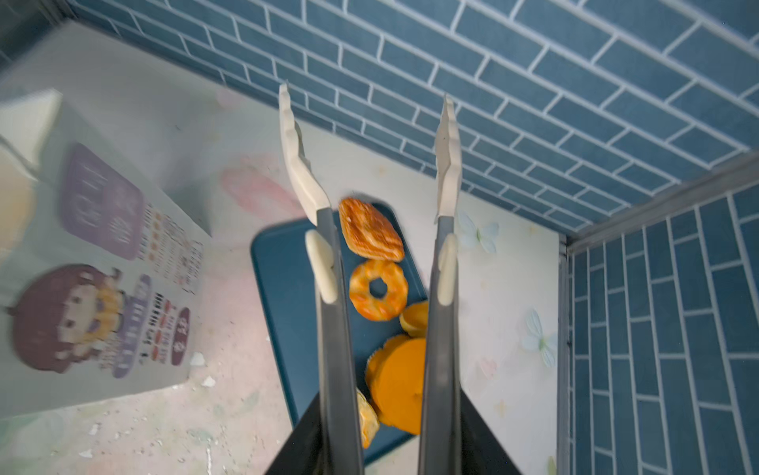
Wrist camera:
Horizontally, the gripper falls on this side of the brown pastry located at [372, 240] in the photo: right
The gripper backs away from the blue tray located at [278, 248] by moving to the right.
